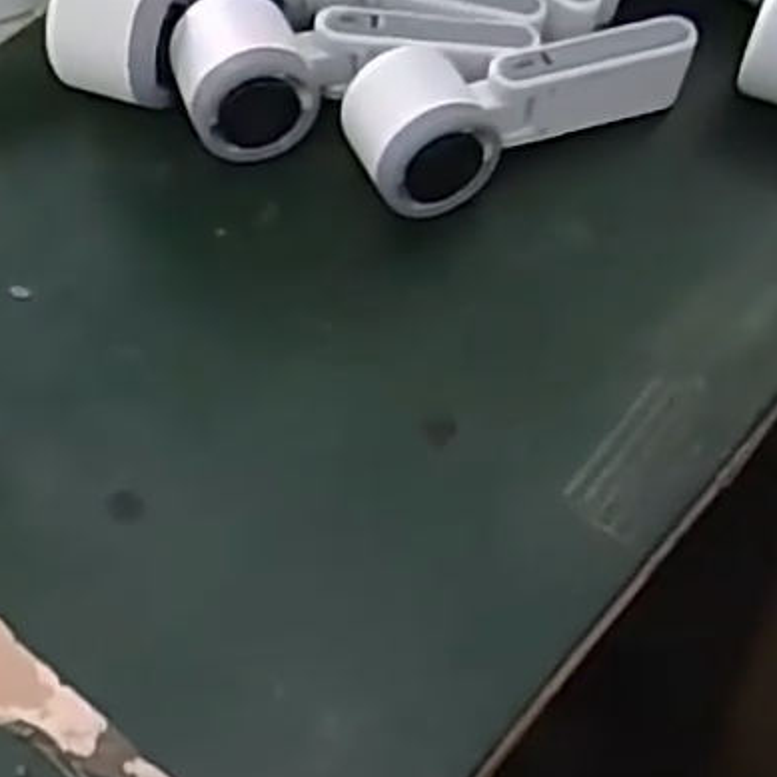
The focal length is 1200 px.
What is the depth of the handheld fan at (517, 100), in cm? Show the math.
Opposite edges: (367, 176), (693, 23)
True size ~ 16.6 cm
Size in the image = sqrt((693 - 367)**2 + (176 - 23)**2) = 360 px
Distance = focal length * true size / size in the image = 1200 * 16.6 / 360 = 55.3 cm
